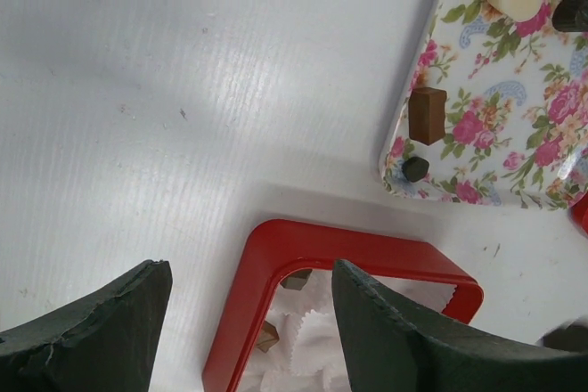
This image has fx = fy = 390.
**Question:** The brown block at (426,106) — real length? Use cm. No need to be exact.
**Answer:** My estimate is 4 centimeters.

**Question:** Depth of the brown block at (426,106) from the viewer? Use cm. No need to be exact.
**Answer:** Looks like 25 centimeters.

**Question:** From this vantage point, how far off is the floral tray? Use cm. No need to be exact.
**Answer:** Its depth is about 31 centimeters.

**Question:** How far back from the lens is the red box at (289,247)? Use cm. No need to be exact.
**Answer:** Close to 25 centimeters.

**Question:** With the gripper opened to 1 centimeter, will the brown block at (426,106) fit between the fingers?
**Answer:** No

